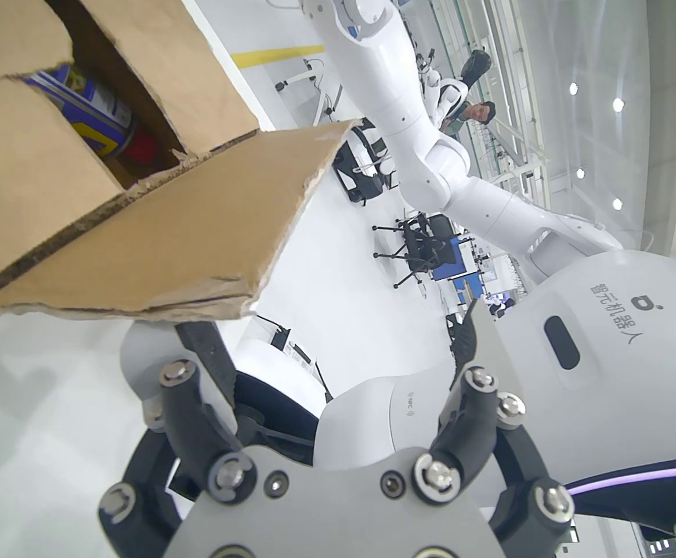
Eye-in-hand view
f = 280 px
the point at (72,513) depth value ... 0.197 metres
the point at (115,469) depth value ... 0.235 metres
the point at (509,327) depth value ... 0.366 metres
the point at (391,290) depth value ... 3.267 metres
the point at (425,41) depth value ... 5.964 metres
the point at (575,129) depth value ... 5.649 metres
